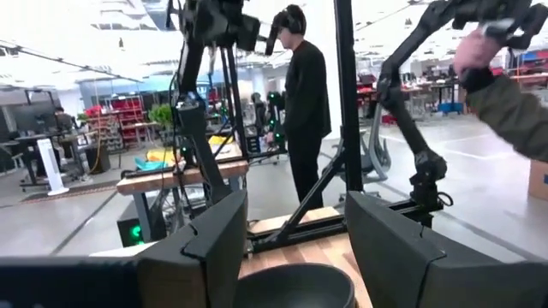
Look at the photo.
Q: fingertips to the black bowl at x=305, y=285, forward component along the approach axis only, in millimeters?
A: The black bowl at x=305, y=285 is 141 mm ahead.
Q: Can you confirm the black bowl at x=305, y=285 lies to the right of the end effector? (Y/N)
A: Y
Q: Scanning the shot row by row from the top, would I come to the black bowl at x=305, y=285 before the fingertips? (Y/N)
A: N.
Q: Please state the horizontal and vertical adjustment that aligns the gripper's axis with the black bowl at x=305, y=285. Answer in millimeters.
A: Shift 22 mm right and 182 mm down.
